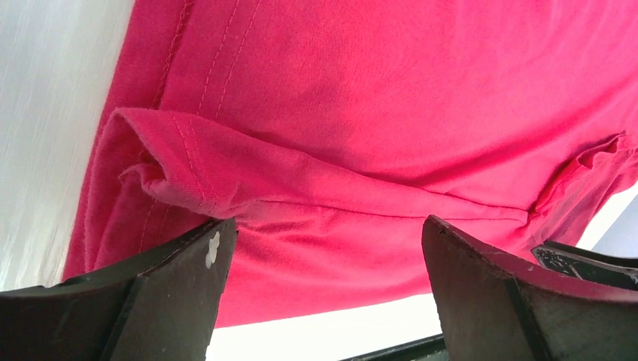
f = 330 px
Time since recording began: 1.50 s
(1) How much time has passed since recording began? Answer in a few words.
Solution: 1.50 seconds
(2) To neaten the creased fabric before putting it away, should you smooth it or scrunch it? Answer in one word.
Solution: Smooth
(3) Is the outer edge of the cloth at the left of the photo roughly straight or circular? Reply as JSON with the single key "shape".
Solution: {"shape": "straight"}
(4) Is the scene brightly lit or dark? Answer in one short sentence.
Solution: The scene is brightly lit.
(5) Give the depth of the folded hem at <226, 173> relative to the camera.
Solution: About 13.1 centimetres
